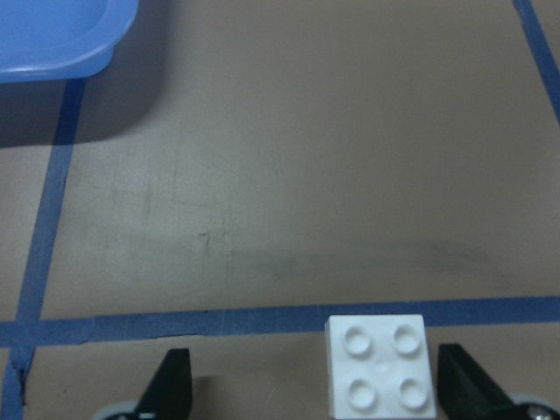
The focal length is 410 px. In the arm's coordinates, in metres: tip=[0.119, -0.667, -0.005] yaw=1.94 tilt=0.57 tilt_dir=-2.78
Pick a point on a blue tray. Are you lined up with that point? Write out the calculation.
Blue tray: at (51, 38)
Spot straight below the gripper: (311, 356)
Error right in the picture ≈ -0.133 m
Error up in the picture ≈ 0.160 m
Picture right, in the arm's axes = (cos(yaw), sin(yaw)) = (cos(1.94), sin(1.94)) = (-0.361, 0.933)
Picture up, in the arm's axes = (-sin(yaw), cos(yaw)) = (-0.933, -0.361)
Move = error right × picture right + error up × picture up = -0.133 × (-0.361, 0.933) + 0.160 × (-0.933, -0.361) = (-0.101, -0.182) m
Target = tip + move = (0.119, -0.667) + (-0.101, -0.182) = (0.018, -0.849) m
Length of the move = √((-0.101)² + (-0.182)²) = 0.208 m
Lined up (within 0.02 m)? 0.208 ≥ 0.02, so no
